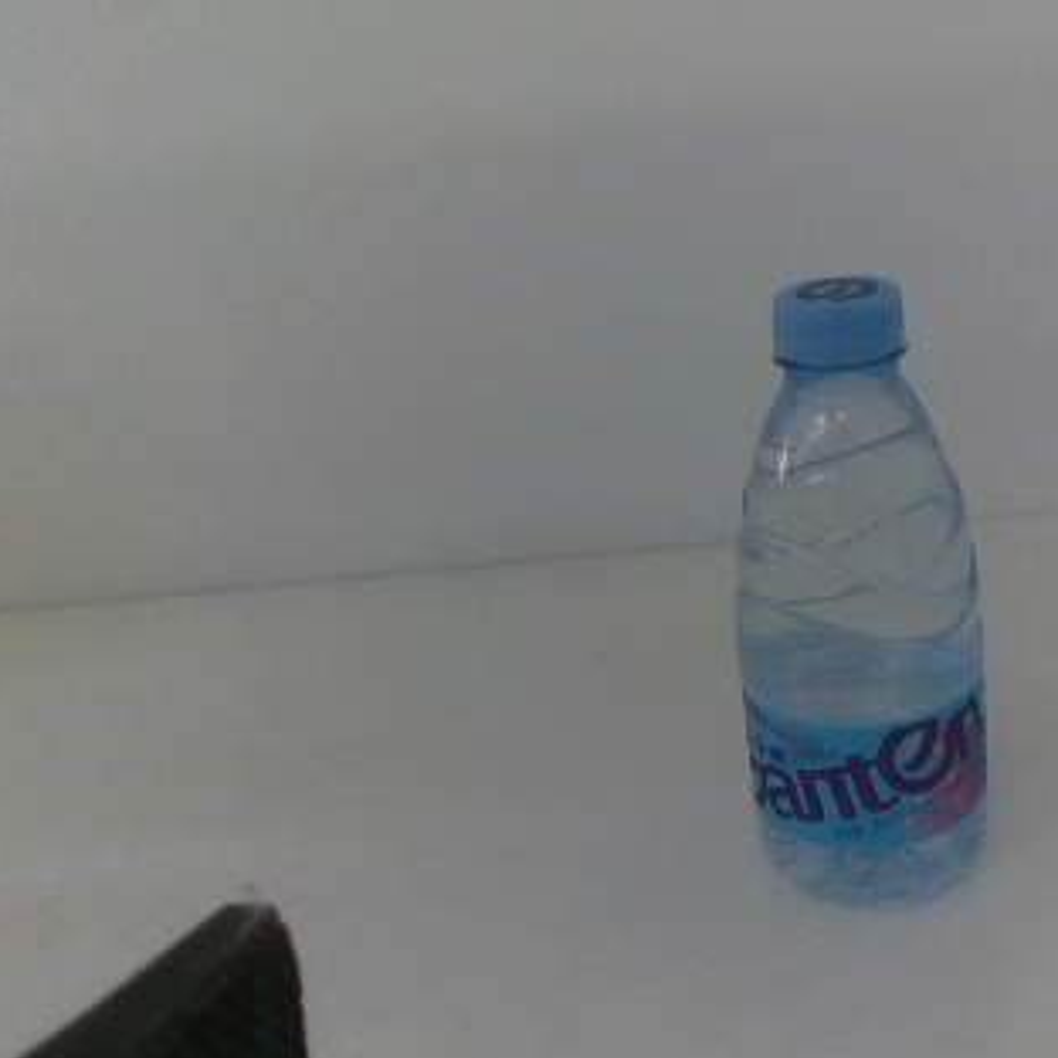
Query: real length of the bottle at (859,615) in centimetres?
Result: About 16.2 cm
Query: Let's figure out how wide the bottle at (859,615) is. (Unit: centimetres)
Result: About 6.0 cm
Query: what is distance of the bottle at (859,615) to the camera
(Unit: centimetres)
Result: About 37.3 cm
